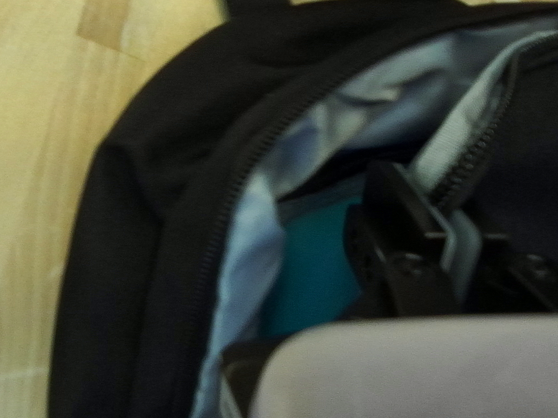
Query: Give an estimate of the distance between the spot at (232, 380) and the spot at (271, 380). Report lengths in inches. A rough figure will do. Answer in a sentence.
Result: The distance from the spot at (232, 380) to the spot at (271, 380) is 1 in.
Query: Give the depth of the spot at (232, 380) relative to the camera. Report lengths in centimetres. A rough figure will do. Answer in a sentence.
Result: From where the picture was taken, the spot at (232, 380) is about 10 cm away.
